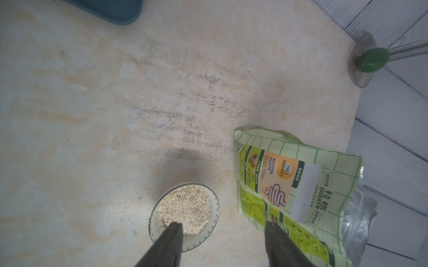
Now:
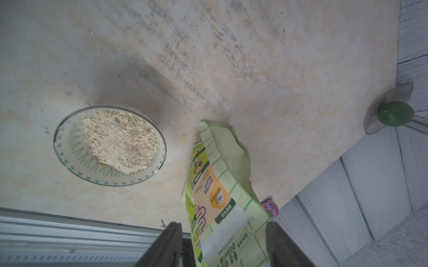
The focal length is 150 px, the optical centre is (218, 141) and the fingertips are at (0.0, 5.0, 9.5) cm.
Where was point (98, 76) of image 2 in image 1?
[154, 175]
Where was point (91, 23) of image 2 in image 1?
[140, 147]
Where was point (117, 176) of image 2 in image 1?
[192, 238]
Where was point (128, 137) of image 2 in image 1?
[190, 203]
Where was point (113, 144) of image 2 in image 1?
[182, 214]
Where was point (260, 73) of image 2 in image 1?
[250, 105]
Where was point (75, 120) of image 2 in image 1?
[155, 211]
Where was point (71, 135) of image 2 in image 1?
[155, 223]
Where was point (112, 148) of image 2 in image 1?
[183, 218]
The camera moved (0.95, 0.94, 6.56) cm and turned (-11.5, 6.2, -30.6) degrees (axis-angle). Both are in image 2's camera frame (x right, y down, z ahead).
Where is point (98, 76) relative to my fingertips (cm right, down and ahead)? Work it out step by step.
Match in image 1: (154, 175)
Lens distortion: small
With the camera's turn undone = (154, 175) rotated by (11.5, -6.2, 30.6) degrees = (134, 103)
Disparity in x = 134 - 98 = 36 px
Pixels from centre = 134 - 218 = -84 px
Depth = (focal length * move right - pixels from centre * move ahead) / disparity = (150 * 0.95 - (-84) * 6.56) / 36 = (142.5 - (-551.04)) / 36 = 693.54 / 36 = 19.3 cm
Right of the camera ≈ -15.5 cm
Down from the camera ≈ -7.8 cm
Offset = (right, down, depth) - fingertips = (-15.5, -7.8, 19.3) - (0.0, 5.0, 9.5) = (-15.5, -12.8, 9.8) cm
Is that point where the fingertips would close? no
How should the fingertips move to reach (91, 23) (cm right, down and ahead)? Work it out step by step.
Match in image 1: (140, 147)
Lens distortion: small, but non-square pixels can throw off triangulation
Depth by eye ≈ 16.8 cm
Right of the camera ≈ -14.3 cm
Down from the camera ≈ -12.4 cm
Offset = (right, down, depth) - fingertips = (-14.3, -12.4, 16.8) - (0.0, 5.0, 9.5) = (-14.3, -17.4, 7.3) cm
Is that point where the fingertips would close? no
